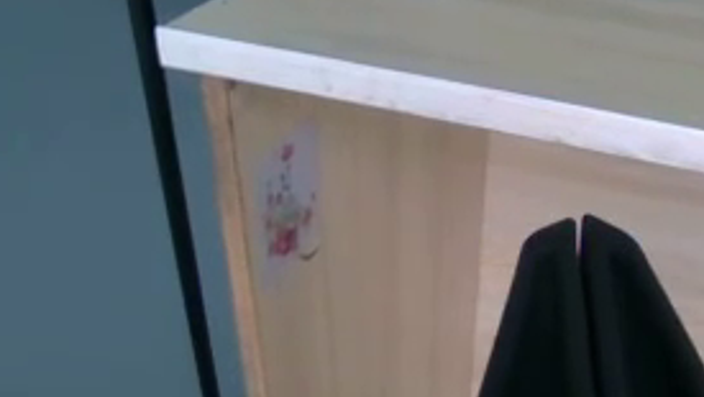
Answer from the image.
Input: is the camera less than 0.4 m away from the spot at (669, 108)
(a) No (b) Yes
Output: b
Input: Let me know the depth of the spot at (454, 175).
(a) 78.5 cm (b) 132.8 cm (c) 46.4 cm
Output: a
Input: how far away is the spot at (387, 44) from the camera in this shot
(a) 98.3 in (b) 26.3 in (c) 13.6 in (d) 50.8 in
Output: c
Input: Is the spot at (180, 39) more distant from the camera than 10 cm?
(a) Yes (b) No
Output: a
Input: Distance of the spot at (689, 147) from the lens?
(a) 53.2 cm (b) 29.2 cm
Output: b
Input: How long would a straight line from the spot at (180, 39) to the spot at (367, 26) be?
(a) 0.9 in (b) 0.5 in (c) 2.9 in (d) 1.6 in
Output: c
